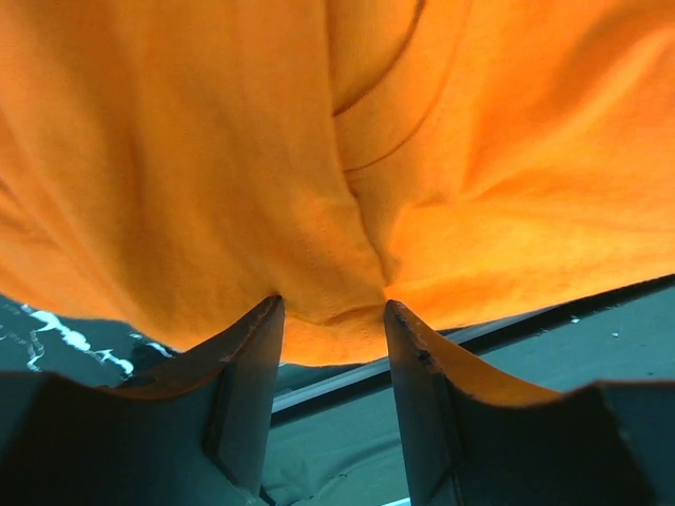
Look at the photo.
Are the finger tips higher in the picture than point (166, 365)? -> Yes.
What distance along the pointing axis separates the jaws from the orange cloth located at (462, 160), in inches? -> Looks like 0.6 in.
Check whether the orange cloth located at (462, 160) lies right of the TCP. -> yes
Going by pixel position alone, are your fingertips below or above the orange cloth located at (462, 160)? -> In the frame, the fingertips are below the orange cloth located at (462, 160).
